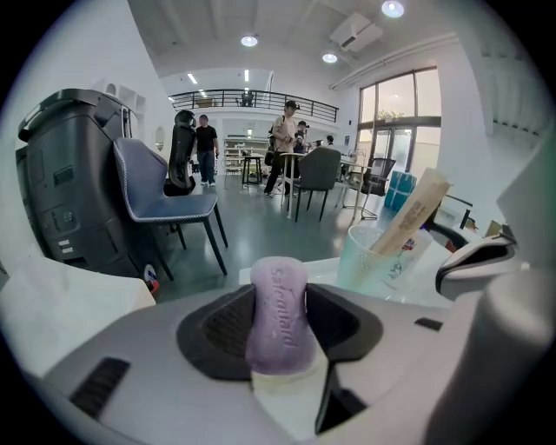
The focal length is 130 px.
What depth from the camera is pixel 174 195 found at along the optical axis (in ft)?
3.335

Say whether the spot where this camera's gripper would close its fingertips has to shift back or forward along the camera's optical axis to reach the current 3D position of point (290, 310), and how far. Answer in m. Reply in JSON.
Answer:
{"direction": "back", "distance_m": 0.026}

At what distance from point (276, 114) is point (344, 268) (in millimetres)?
5604

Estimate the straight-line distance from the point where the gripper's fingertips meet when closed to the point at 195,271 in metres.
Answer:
0.829

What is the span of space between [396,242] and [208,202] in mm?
742

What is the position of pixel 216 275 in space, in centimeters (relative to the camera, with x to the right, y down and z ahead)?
(-36.7, 32.0, 71.5)

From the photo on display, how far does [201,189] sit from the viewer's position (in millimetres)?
2556

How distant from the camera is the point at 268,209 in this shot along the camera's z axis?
5.664 feet

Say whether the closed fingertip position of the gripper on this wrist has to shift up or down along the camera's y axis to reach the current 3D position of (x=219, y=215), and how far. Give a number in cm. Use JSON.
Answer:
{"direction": "up", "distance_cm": 9.3}

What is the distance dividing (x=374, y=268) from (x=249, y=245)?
964 millimetres

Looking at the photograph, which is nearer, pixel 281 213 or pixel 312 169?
pixel 312 169

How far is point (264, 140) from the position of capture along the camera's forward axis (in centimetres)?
442.0

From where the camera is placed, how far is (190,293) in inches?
22.49

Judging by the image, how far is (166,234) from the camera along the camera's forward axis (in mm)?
880

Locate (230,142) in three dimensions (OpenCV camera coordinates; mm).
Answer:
(-1765, -2949, 4320)

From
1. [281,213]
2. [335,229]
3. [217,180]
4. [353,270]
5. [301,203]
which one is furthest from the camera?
[217,180]

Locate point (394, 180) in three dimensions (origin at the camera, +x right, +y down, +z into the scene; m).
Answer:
(2.568, -0.913, 2.252)

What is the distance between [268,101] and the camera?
12.686 ft

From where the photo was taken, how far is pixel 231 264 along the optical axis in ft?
2.668

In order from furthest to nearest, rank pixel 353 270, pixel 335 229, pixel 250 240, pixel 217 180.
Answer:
pixel 217 180, pixel 335 229, pixel 250 240, pixel 353 270

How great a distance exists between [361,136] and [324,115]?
173.4cm

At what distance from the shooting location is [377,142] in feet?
11.004

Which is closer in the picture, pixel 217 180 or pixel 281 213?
pixel 281 213

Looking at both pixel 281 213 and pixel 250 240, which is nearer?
pixel 250 240

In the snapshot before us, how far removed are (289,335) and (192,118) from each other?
1596mm

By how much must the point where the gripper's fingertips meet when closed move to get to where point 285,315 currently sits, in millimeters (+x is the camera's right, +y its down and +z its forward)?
(-3, 14, -28)

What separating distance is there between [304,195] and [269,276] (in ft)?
8.187
